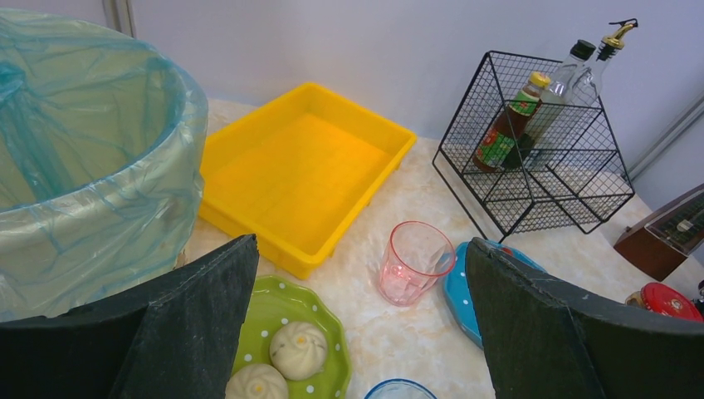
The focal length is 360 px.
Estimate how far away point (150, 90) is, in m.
0.307
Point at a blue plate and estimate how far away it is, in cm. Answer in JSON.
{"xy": [456, 288], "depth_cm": 50.2}
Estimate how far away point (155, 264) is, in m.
0.255
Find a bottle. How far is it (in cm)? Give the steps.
Location: (497, 145)
Opposite edges: (480, 169), (543, 74)
Span in the image = sqrt((543 - 480)^2 + (169 - 74)^2) = 114 px
Actual span ≈ 19.3 cm
Distance = focal length * actual span / span in the image = 360 * 19.3 / 114 = 60.9 cm
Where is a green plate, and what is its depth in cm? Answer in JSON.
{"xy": [285, 302], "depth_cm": 42.2}
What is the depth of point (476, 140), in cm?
82.9
